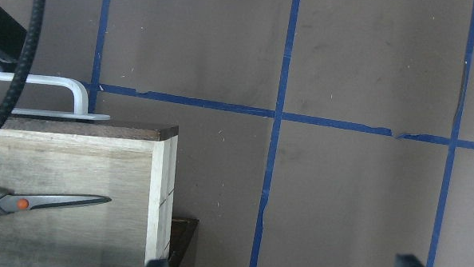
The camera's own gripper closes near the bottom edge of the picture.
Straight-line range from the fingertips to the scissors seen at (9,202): 32.8 cm.
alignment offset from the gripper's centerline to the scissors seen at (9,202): Left by 25.5 cm, then down by 3.6 cm.
